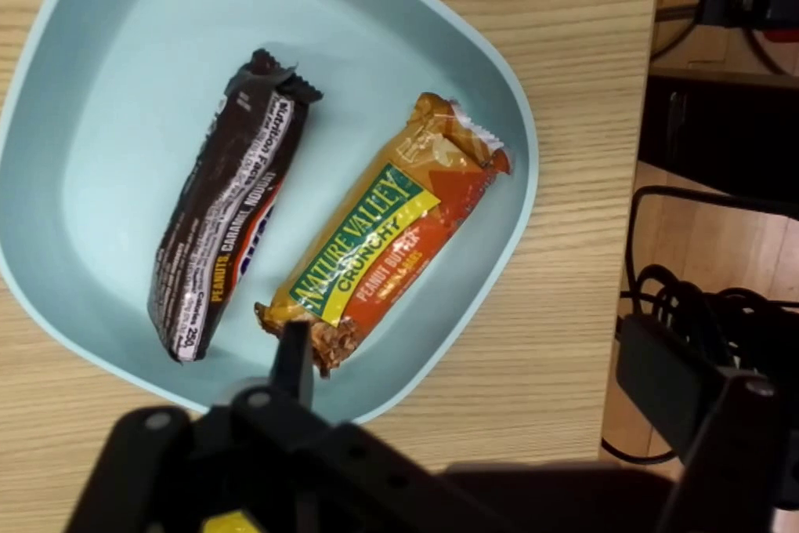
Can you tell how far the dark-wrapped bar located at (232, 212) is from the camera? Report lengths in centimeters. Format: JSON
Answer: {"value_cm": 21.4}
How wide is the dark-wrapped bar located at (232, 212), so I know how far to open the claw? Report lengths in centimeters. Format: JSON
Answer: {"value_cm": 3.3}
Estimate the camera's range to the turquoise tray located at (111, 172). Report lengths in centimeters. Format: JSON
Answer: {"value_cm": 23.6}
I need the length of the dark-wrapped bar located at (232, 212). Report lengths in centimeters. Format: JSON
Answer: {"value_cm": 11.9}
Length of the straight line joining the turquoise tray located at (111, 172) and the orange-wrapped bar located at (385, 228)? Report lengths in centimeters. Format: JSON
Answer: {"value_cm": 11.5}
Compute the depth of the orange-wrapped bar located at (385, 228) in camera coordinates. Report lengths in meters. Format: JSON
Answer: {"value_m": 0.219}
